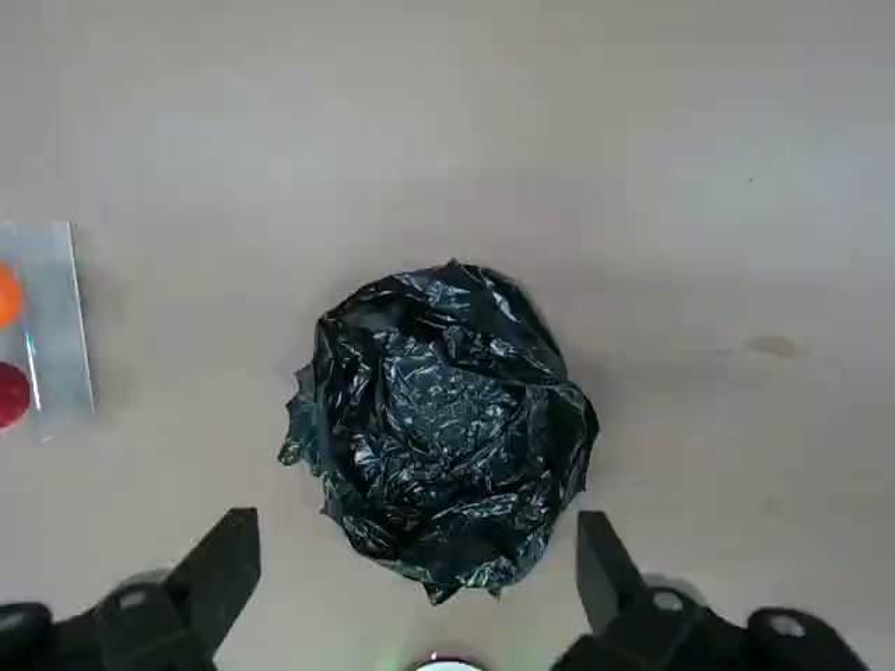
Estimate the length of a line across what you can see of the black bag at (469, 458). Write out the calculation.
Real size ≈ 35.7 cm
Edge pixels: (341, 305), (545, 547)
Size in pixels = √((545 − 341)² + (547 − 305)²) = 317 px
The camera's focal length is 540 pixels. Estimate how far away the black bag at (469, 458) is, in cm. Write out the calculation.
Depth = focal length × real size / size in pixels = 540 × 35.7 / 317 = 60.8 cm
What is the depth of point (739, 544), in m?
0.684
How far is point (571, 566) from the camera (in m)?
0.693
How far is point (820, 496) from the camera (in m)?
0.668
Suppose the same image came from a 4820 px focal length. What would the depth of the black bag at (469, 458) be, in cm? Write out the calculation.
Depth = focal length × real size / size in pixels = 4820 × 35.7 / 317 = 542.8 cm
